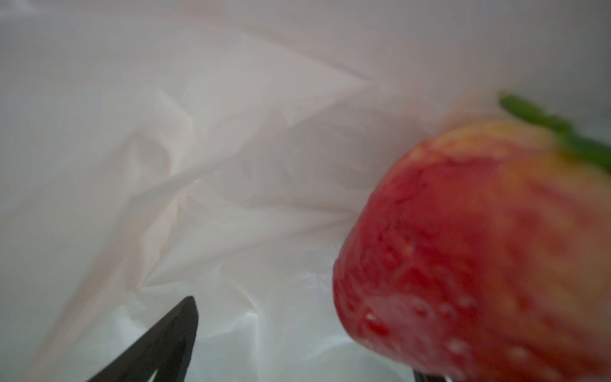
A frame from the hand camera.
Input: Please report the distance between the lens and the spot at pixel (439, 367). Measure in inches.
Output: 2.7
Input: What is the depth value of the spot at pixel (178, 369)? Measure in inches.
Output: 3.2
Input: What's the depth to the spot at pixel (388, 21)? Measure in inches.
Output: 3.5
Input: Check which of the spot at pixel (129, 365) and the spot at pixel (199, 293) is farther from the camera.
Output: spot at pixel (199, 293)
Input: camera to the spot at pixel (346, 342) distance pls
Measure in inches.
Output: 5.1
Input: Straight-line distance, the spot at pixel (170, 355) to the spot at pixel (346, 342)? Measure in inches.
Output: 3.8
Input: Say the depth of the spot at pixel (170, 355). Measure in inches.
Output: 3.1
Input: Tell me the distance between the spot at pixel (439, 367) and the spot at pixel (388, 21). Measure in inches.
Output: 4.7
